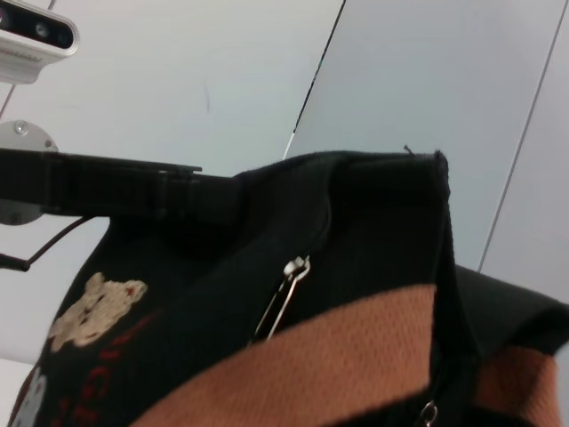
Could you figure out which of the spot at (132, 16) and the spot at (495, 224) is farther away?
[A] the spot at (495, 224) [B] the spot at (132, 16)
[B]
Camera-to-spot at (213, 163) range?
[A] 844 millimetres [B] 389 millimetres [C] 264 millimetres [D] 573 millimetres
[A]
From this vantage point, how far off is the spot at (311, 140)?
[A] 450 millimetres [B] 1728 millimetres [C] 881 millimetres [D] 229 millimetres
[C]
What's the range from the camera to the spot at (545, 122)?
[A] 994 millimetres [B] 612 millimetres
[B]
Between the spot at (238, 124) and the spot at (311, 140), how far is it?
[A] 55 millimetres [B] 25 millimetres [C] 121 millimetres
[C]
